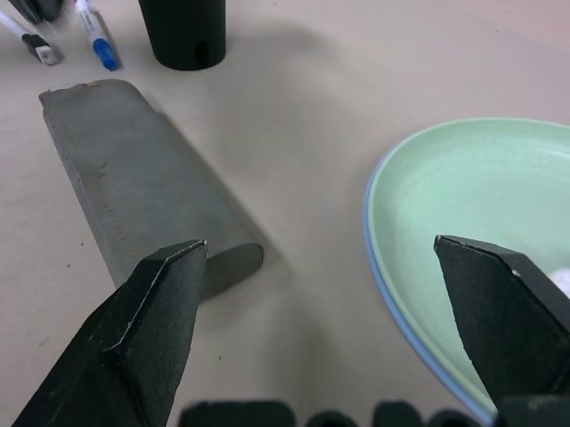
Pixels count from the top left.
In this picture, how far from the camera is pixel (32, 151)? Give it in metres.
0.205 metres
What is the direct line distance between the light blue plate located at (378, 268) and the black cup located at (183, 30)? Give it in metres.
0.210 metres
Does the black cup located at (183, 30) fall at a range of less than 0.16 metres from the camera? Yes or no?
no
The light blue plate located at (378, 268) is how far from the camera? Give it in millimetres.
136 millimetres
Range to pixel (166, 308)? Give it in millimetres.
73 millimetres
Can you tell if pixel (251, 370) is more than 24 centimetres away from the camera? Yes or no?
no
